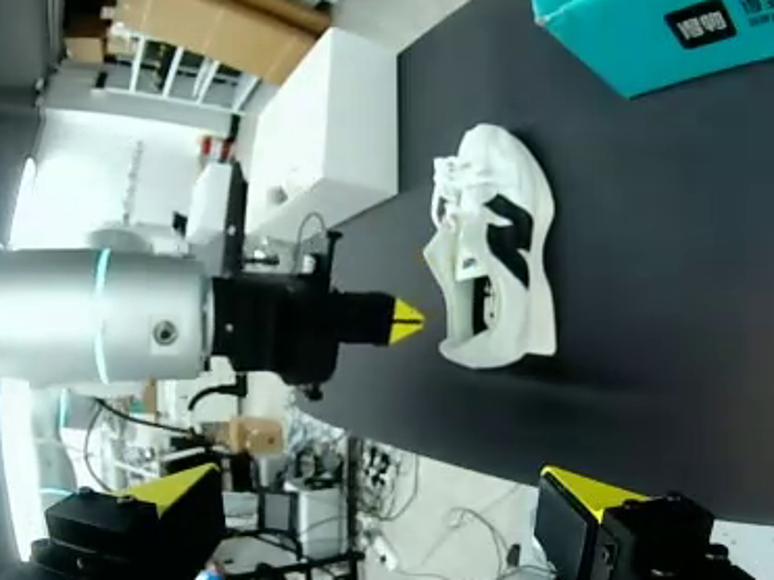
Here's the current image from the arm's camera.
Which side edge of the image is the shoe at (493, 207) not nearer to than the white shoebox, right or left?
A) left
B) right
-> A
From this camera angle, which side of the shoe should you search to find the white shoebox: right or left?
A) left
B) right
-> A
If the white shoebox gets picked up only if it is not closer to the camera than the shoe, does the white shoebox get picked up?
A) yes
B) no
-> A
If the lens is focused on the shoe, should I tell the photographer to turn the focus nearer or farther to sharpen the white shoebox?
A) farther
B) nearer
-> A
